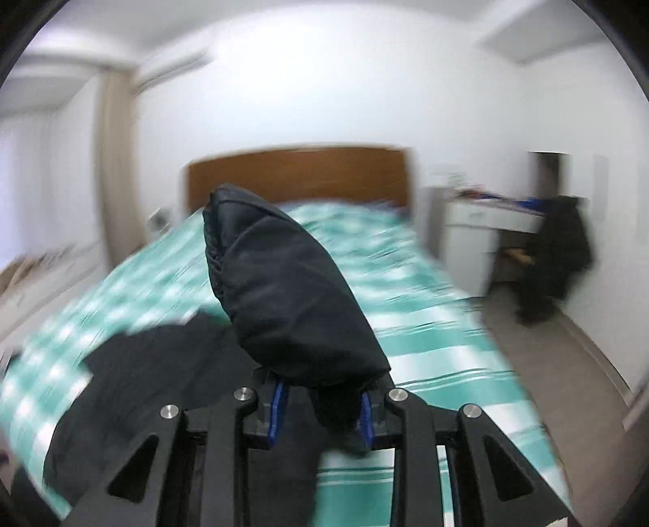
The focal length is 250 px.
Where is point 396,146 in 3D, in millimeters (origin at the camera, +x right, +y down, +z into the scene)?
(630, -1076, 1755)

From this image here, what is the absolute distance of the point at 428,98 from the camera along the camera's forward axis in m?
1.558

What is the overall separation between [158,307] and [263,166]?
1.463 m

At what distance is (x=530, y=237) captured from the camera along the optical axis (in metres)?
1.462

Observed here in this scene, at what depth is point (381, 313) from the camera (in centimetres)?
72.2

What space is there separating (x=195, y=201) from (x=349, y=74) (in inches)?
68.07

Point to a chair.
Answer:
(556, 260)

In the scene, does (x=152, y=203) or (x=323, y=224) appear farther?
(x=152, y=203)

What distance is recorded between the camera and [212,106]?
1.715 meters

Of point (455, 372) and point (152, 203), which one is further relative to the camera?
point (152, 203)

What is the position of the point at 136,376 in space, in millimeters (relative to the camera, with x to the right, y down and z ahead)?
(-400, 212, 411)

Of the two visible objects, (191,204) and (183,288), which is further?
(191,204)

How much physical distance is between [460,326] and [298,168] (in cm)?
165.3

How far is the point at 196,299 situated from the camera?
819mm

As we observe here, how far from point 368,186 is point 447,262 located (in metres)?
0.825

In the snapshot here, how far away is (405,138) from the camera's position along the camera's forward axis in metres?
1.724

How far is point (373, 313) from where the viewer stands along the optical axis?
725 millimetres

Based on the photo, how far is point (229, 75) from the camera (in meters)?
1.591
